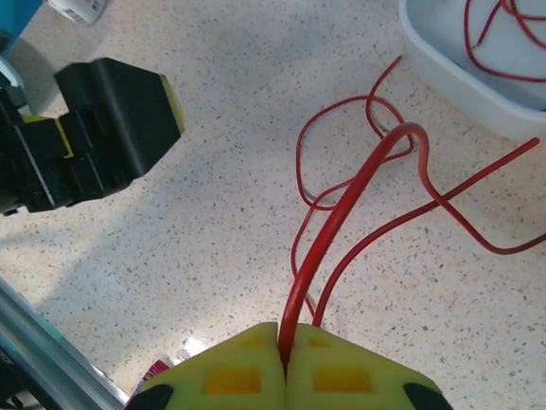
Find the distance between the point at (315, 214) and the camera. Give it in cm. approx. 31.5 centimeters
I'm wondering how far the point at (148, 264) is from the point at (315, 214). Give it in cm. approx. 16.1 centimeters
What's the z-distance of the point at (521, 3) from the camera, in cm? approx. 30.6 centimeters
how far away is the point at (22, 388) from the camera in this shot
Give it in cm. approx. 34.1 centimeters
